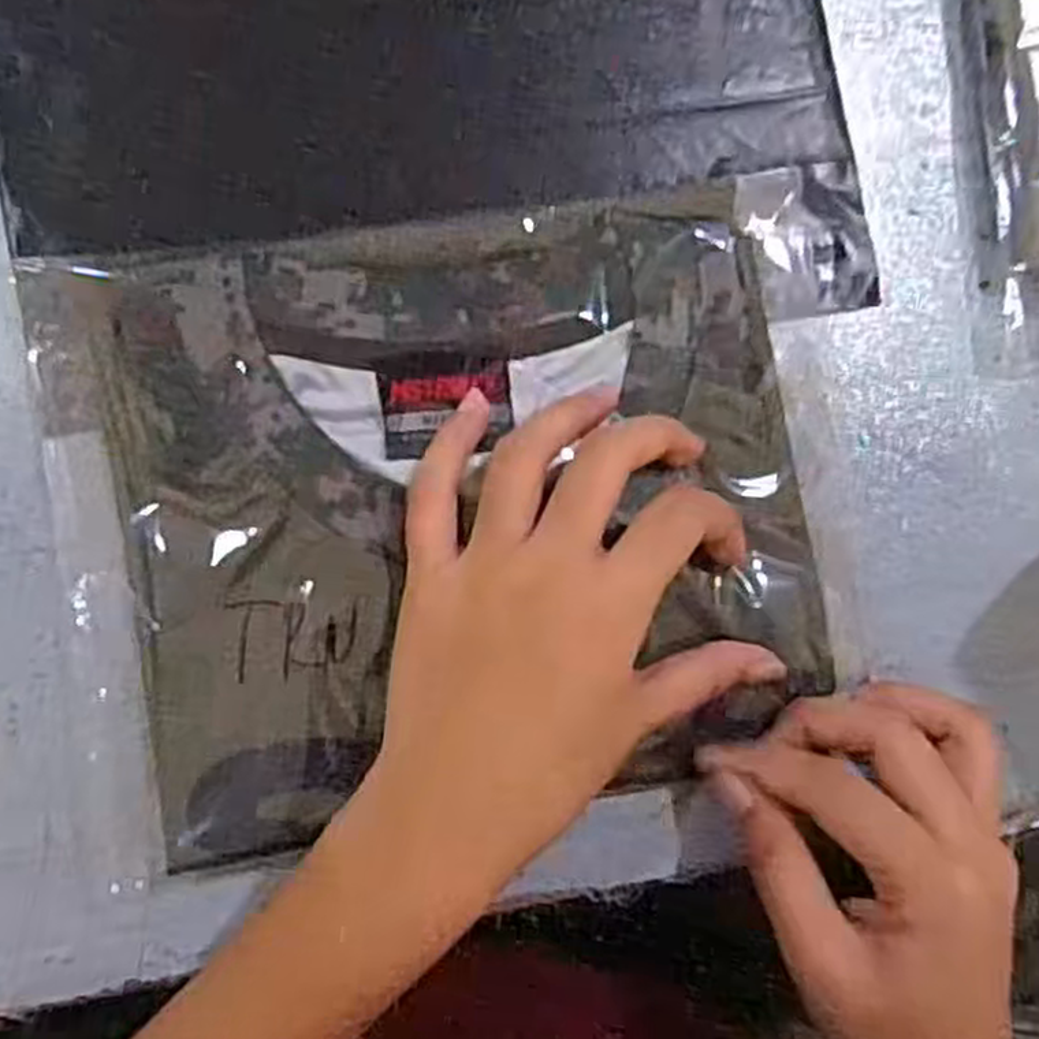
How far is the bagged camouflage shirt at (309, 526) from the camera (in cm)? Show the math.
Opposite edges: (53, 516), (779, 391)
True size: about 23.1 cm
Size in pixels = sqrt((779 - 53)^2 + (516 - 391)^2) = 737 px
Focal length: about 1060 px
Distance = focal length * true size / size in pixels = 1060 * 23.1 / 737 = 33.2 cm
